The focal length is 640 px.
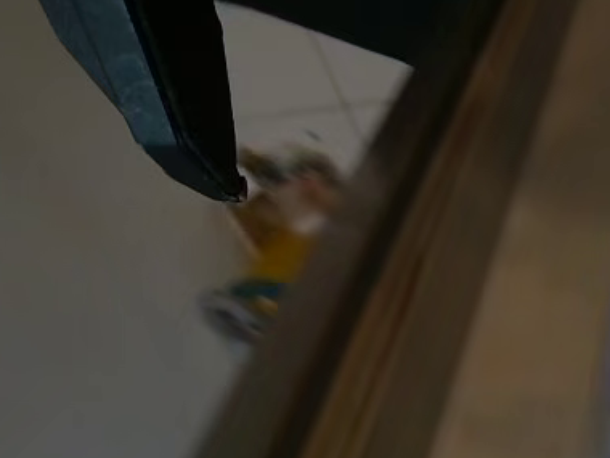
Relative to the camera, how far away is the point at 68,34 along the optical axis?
0.245 ft

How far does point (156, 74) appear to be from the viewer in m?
0.078

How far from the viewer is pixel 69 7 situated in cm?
7.1

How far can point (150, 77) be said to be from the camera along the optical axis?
3.07 inches

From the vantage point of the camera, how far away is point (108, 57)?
0.076 meters
